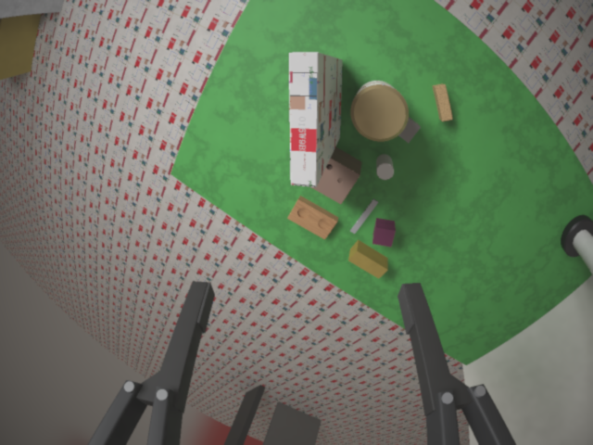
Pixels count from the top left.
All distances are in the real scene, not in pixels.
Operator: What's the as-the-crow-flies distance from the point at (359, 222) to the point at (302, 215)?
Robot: ~4in
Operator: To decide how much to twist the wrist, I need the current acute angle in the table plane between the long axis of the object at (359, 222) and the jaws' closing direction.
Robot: ~63°
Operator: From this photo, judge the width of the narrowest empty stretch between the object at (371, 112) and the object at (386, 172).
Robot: ~2in
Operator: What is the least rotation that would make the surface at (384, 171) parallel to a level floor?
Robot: ~0°
